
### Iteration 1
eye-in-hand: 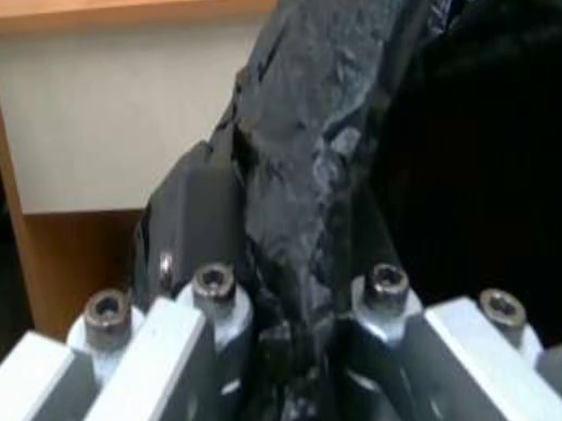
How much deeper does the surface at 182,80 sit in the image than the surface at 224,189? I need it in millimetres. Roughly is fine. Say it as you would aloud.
Three hundred forty-six millimetres
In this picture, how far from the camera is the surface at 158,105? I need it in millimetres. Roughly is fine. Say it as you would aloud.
Four hundred seventy-three millimetres
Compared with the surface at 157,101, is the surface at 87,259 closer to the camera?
No

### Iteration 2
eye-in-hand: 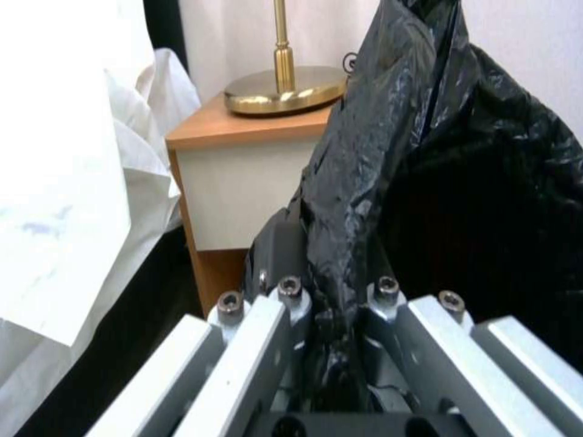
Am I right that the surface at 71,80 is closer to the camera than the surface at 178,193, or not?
Yes
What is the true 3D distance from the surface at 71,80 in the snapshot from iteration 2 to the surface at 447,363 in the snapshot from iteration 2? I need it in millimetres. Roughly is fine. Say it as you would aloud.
Two hundred eighty-eight millimetres
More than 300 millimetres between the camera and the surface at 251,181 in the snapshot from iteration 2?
Yes

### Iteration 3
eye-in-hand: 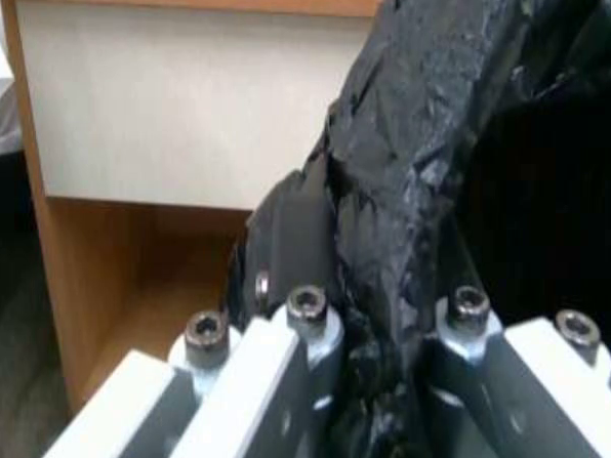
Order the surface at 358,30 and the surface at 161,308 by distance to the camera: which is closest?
The surface at 358,30

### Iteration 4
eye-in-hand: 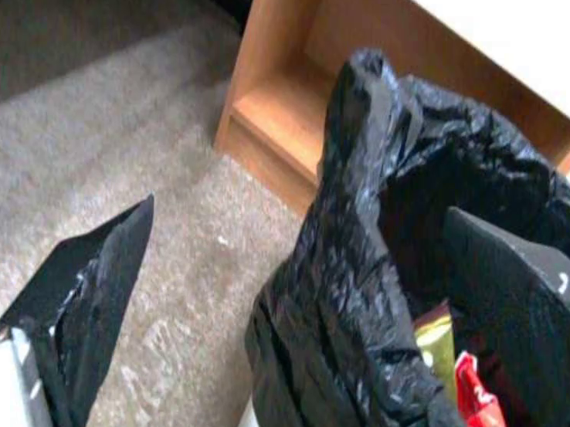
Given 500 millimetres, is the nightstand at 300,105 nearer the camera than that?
No
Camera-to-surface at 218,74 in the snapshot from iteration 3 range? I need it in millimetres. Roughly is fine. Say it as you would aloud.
Four hundred twenty-nine millimetres
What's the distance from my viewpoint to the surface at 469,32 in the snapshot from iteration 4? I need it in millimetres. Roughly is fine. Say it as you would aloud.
Four hundred four millimetres
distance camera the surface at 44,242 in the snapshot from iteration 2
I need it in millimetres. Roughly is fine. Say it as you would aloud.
Two hundred twenty millimetres
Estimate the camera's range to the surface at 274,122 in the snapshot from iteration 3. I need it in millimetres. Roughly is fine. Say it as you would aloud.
Four hundred forty-six millimetres
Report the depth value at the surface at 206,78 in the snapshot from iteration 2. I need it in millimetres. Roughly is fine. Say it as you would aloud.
Seven hundred ninety-one millimetres
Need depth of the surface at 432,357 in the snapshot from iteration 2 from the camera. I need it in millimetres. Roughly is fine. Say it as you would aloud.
Seventy-seven millimetres
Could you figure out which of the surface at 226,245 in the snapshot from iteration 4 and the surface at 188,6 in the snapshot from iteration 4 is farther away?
The surface at 188,6 in the snapshot from iteration 4
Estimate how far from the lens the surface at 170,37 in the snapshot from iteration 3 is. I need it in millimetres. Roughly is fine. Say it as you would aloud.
Four hundred sixteen millimetres
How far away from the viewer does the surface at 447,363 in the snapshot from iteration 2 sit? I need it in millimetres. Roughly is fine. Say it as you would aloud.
Seventy-one millimetres
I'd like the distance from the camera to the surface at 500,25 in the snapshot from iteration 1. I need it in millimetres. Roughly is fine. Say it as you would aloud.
One hundred seventy-three millimetres
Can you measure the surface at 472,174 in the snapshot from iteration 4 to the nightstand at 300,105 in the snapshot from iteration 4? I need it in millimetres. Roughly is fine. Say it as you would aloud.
Three hundred eighty-seven millimetres
